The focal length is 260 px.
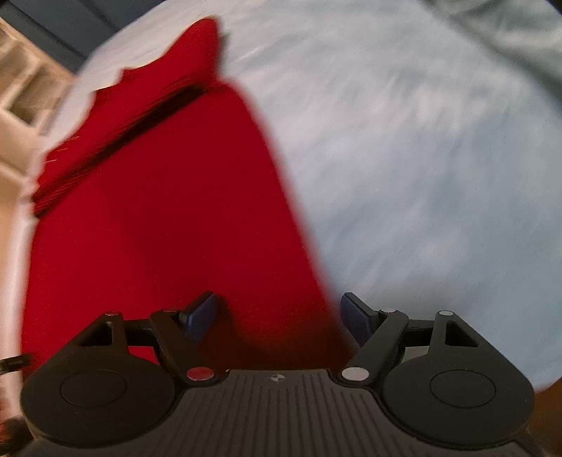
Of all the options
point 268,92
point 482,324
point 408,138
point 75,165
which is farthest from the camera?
point 75,165

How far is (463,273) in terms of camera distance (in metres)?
0.14

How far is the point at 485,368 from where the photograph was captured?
48mm

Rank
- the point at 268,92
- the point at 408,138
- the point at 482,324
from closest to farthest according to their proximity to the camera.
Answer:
1. the point at 482,324
2. the point at 408,138
3. the point at 268,92

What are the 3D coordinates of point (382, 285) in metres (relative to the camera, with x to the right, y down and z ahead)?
(0.063, 0.029, 0.154)

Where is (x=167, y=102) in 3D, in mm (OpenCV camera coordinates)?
(-139, -166, 270)

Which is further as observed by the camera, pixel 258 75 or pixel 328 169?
pixel 258 75

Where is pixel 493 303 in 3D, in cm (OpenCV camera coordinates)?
(13.7, 4.2, 12.5)

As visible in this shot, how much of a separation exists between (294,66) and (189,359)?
0.988 feet

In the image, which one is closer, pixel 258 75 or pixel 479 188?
pixel 479 188

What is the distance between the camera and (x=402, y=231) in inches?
6.36

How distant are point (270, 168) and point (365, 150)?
0.256 ft

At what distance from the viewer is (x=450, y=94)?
7.18 inches

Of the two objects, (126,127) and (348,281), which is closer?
(348,281)

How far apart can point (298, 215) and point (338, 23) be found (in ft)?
1.00

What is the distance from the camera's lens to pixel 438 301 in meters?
0.14

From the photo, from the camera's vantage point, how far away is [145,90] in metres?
0.29

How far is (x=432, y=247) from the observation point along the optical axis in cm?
15.2

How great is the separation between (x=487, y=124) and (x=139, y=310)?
337 millimetres

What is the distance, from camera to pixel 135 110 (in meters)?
0.28

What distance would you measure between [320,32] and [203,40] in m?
0.17

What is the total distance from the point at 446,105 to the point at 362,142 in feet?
0.31

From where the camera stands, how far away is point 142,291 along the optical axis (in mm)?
195
